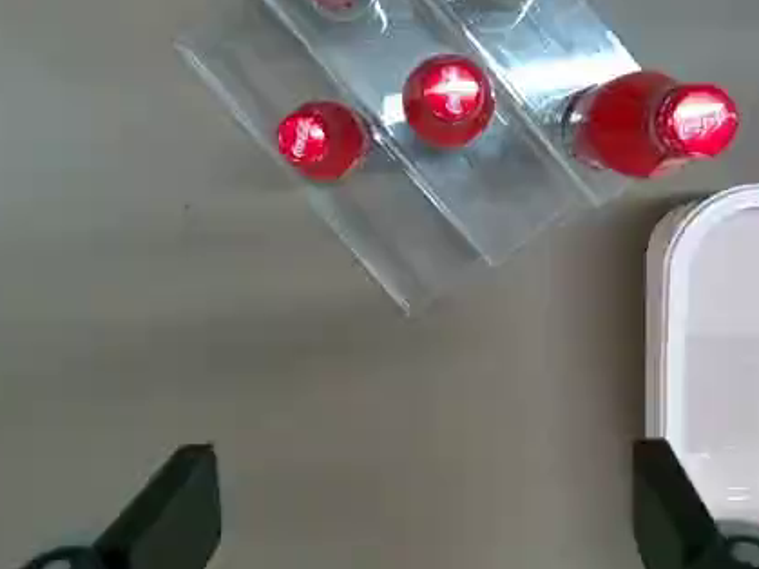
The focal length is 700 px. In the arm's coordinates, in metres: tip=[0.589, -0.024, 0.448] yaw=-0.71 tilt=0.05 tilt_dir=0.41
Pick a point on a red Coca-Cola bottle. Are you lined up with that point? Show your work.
Red Coca-Cola bottle: at (642, 124)
Where the gripper would land: (451, 226)
Error right in the picture ≈ 0.082 m
Error up in the picture ≈ 0.075 m
Picture right, in the arm's axes = (cos(yaw), sin(yaw)) = (cos(-0.71), sin(-0.71)) = (0.758, -0.652)
Picture up, in the arm's axes = (-sin(yaw), cos(yaw)) = (0.652, 0.758)
Move = error right × picture right + error up × picture up = 0.082 × (0.758, -0.652) + 0.075 × (0.652, 0.758) = (0.111, 0.003) m
New position = tip + move = (0.589, -0.024) + (0.111, 0.003) = (0.700, -0.021) m
Length of the move = √(0.111² + 0.003²) = 0.111 m
Lined up (within 0.02 m)? 0.111 ≥ 0.02, so no
